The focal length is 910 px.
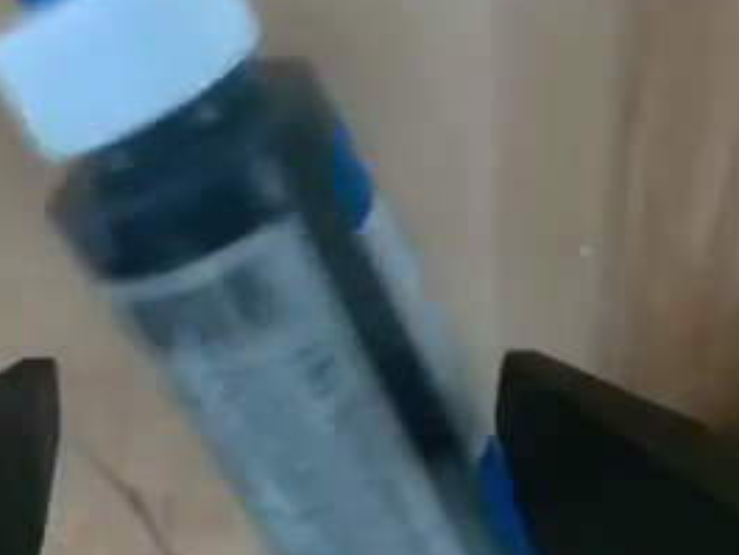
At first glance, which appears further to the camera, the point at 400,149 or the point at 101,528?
the point at 101,528

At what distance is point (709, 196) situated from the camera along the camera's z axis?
0.435ft

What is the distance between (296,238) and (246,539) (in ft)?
0.254

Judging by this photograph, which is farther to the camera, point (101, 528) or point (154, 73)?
point (101, 528)

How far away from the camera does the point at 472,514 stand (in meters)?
0.108

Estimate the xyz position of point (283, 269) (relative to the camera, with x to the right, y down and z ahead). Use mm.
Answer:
(-9, -1, 90)

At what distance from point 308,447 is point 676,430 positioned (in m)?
0.035

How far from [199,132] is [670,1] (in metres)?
0.066

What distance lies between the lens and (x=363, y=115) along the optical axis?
12.0 cm

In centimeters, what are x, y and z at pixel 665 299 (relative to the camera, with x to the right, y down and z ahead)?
(4.1, 0.3, 13.9)

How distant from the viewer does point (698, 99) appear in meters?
0.126

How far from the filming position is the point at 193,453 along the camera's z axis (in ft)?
0.461

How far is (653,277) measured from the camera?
0.450 ft

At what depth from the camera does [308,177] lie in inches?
3.56

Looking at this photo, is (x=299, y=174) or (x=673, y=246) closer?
(x=299, y=174)

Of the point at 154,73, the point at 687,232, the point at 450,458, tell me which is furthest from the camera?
the point at 687,232

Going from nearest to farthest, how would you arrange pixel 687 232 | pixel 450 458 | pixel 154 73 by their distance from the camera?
pixel 154 73 → pixel 450 458 → pixel 687 232

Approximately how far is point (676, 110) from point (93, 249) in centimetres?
7.9

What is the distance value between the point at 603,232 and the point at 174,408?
0.067m

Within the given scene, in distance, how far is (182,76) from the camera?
0.087 meters

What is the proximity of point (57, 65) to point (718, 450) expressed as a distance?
70mm

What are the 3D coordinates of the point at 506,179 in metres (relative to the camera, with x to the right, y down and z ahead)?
(0.018, -0.013, 0.127)

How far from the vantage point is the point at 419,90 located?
4.70 inches
